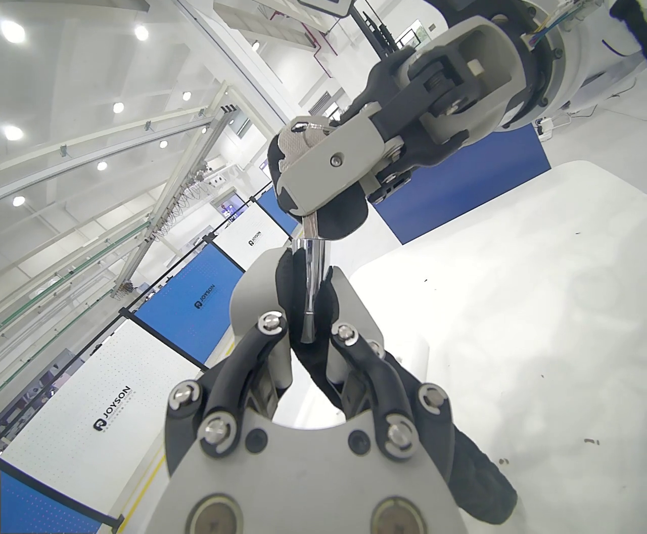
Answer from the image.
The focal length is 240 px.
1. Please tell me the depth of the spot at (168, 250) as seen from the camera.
6147 millimeters
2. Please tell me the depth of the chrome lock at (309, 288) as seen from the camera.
115 millimeters
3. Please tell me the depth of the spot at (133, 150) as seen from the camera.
4758 millimeters
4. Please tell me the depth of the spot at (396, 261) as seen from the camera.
662 millimeters
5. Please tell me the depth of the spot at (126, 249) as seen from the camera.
5770 millimeters
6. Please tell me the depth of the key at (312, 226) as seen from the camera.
116 millimeters
